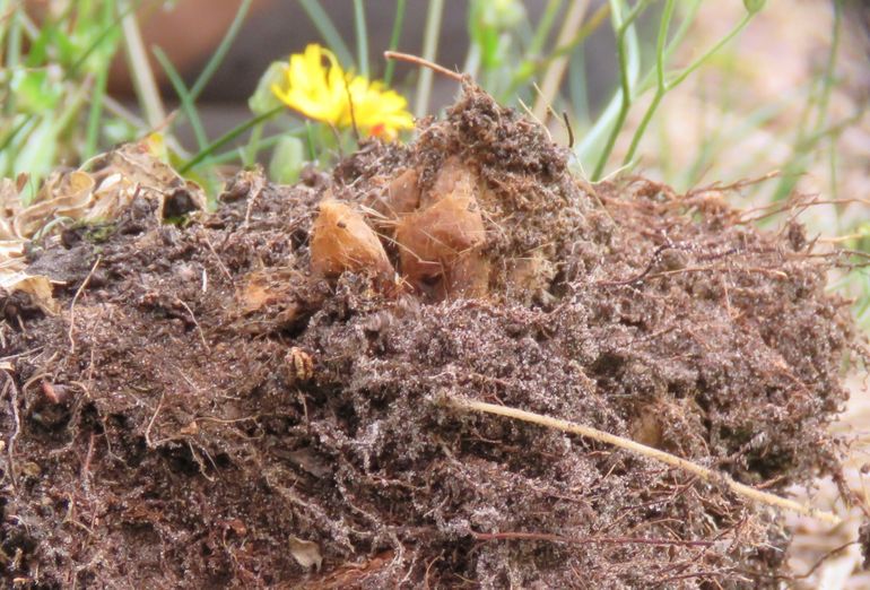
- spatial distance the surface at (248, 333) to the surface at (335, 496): 3.1 centimeters
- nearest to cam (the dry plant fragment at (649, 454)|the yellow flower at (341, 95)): the dry plant fragment
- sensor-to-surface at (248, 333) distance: 22.2 centimeters
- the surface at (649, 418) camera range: 22.7 centimeters
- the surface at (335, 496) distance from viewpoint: 21.3 centimeters
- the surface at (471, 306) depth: 21.7 centimeters
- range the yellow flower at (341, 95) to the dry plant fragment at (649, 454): 11.6 centimeters
